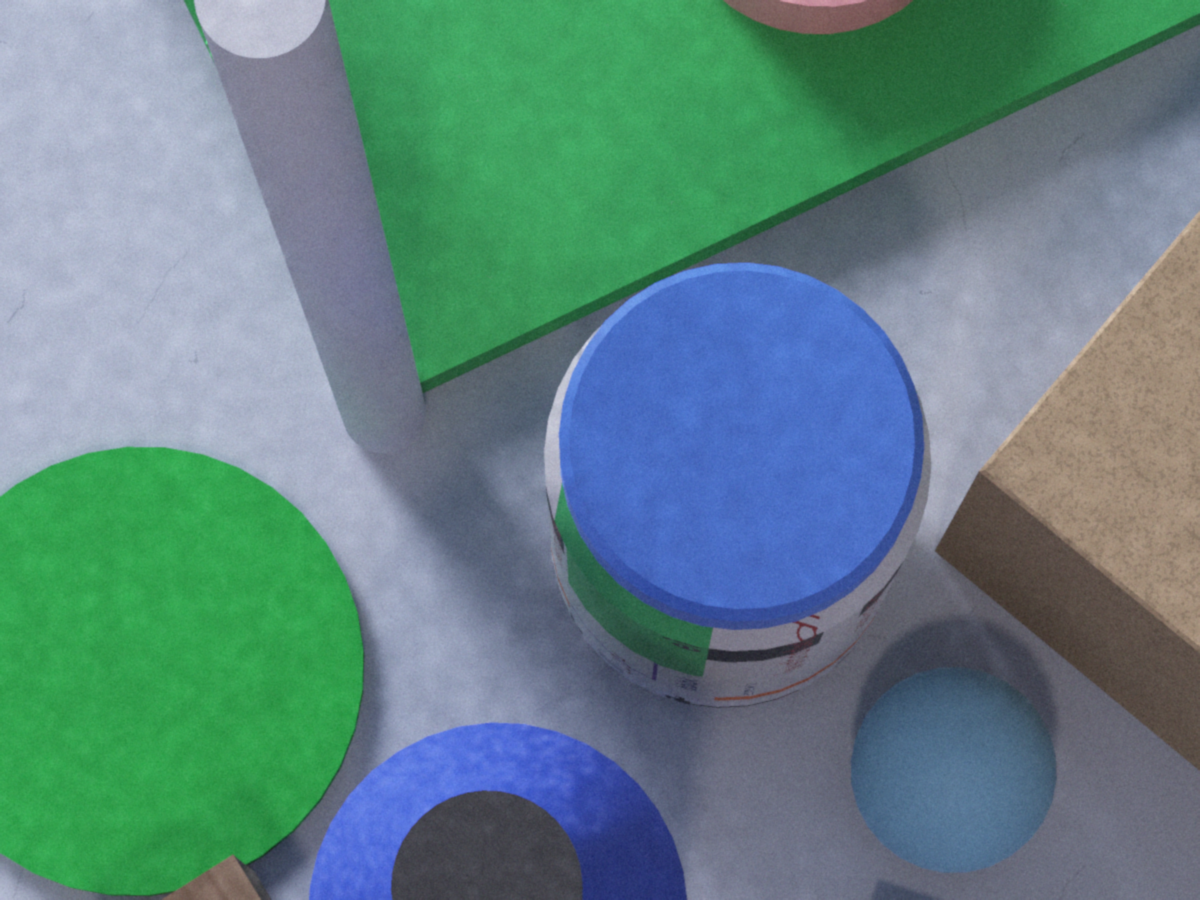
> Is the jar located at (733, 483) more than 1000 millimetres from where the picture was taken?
no
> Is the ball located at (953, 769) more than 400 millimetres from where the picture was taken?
yes
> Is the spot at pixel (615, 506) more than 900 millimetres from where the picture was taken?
no
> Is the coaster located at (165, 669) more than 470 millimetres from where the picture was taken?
yes
